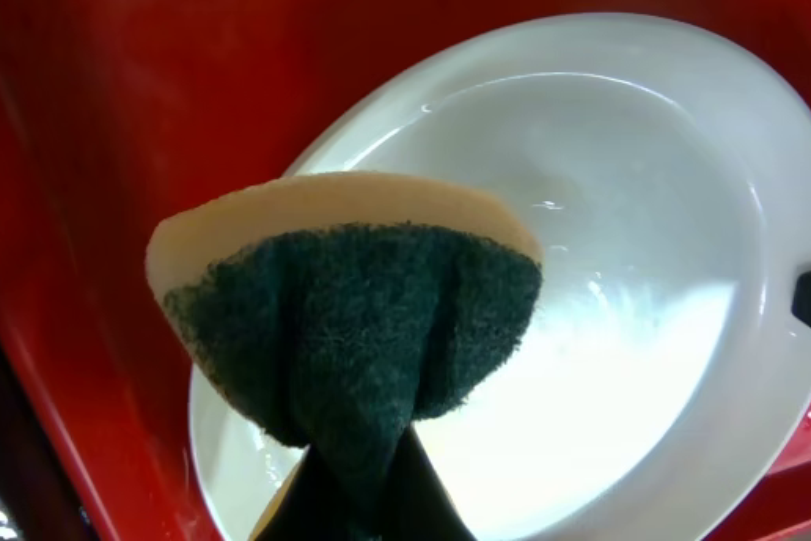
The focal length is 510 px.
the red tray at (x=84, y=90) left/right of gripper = left
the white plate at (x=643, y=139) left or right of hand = right
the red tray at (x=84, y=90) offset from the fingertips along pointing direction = 0.042 metres
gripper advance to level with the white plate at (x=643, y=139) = 0.070 metres
